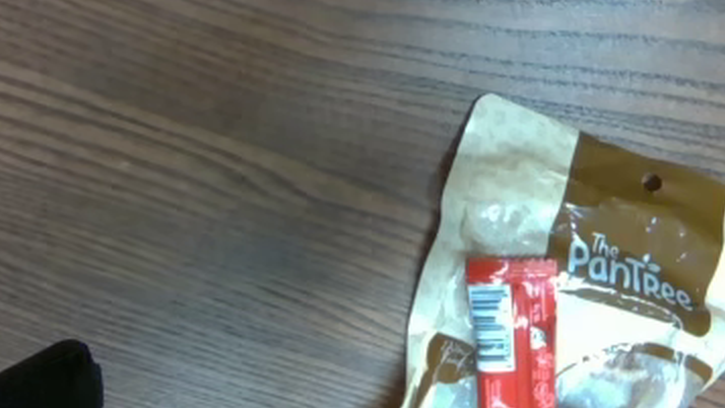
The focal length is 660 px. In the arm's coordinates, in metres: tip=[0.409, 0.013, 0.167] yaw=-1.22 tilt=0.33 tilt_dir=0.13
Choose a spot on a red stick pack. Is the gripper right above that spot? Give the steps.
Red stick pack: pixel (510, 283)
Spot straight below the gripper: (404, 171)
Gap right in the image ≈ 0.039 m
Gap up in the image ≈ -0.037 m
Image right, in the arm's axes = (cos(yaw), sin(yaw)) = (cos(-1.22), sin(-1.22)) = (0.344, -0.939)
Image up, in the arm's axes = (-sin(yaw), cos(yaw)) = (0.939, 0.344)
Move = gap right · image right + gap up · image up = 0.039 · (0.344, -0.939) + (-0.037) · (0.939, 0.344) = (-0.021, -0.049) m
Goal = tip + move = (0.409, 0.013) + (-0.021, -0.049) = (0.388, -0.036) m
Length of the move = √((-0.021)² + (-0.049)²) = 0.053 m
Lined up (within 0.02 m)? 0.053 ≥ 0.02, so no
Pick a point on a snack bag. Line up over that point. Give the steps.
Snack bag: pixel (673, 252)
Spot straight below the gripper: (404, 171)
Gap right in the image ≈ 0.105 m
Gap up in the image ≈ -0.029 m
Image right, in the arm's axes = (cos(yaw), sin(yaw)) = (cos(-1.22), sin(-1.22)) = (0.344, -0.939)
Image up, in the arm's axes = (-sin(yaw), cos(yaw)) = (0.939, 0.344)
Move = gap right · image right + gap up · image up = 0.105 · (0.344, -0.939) + (-0.029) · (0.939, 0.344) = (0.009, -0.109) m
Goal = tip + move = (0.409, 0.013) + (0.009, -0.109) = (0.418, -0.096) m
Length of the move = √(0.009² + (-0.109)²) = 0.109 m
Lined up to begin with (within 0.02 m)? 0.109 ≥ 0.02, so no
